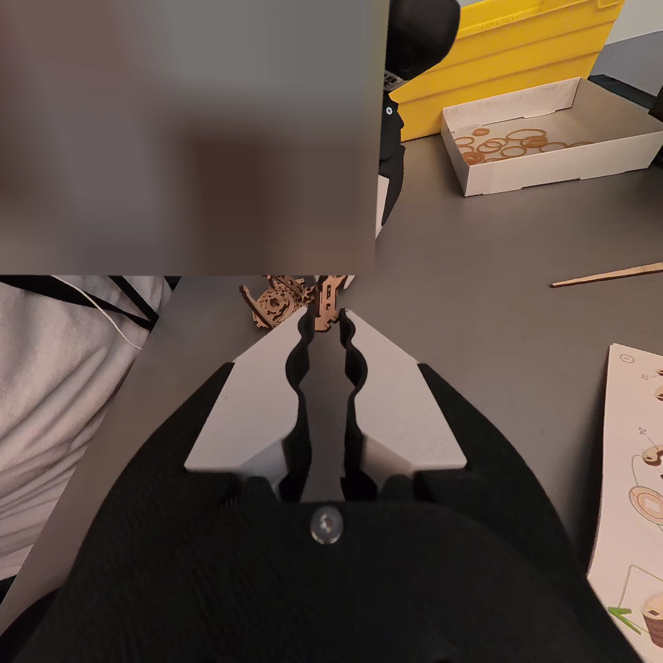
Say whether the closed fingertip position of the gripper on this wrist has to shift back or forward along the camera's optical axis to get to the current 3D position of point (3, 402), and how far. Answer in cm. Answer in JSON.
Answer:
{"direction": "forward", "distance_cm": 3.2}

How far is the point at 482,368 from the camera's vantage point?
0.19m

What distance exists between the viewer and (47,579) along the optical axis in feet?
0.55

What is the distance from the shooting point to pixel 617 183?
0.27m

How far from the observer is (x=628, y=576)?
112 millimetres

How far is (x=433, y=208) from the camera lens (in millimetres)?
313

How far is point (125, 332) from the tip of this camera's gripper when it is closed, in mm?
231

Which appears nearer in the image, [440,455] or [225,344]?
[440,455]

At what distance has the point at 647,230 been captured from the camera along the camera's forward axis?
23.0 cm

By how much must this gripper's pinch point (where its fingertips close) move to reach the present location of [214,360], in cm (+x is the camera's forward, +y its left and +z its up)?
(9.4, 10.2, -3.9)

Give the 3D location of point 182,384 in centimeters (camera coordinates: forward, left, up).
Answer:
(23.8, 12.7, -4.6)

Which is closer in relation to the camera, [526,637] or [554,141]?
[526,637]

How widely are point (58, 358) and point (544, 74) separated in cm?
62.3

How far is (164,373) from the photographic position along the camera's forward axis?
0.25 meters

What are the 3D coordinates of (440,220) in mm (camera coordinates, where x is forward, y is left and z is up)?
(298, -117, 118)

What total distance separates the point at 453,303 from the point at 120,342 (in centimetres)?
30.6

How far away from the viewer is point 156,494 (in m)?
0.06

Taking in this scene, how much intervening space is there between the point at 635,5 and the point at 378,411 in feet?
5.82

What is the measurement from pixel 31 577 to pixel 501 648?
269 mm

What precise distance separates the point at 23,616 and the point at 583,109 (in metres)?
0.68

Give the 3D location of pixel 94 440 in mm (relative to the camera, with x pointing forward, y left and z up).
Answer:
(222, 189, -87)

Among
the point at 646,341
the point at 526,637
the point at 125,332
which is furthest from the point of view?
the point at 125,332

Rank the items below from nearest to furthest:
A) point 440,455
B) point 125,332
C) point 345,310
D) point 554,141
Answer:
1. point 440,455
2. point 345,310
3. point 125,332
4. point 554,141

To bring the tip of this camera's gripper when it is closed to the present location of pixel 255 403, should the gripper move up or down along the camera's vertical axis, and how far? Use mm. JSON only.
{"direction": "down", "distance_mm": 34}

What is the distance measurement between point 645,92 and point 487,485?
1.946 feet

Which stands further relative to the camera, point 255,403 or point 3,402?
point 3,402

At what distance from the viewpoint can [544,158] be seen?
0.28 meters
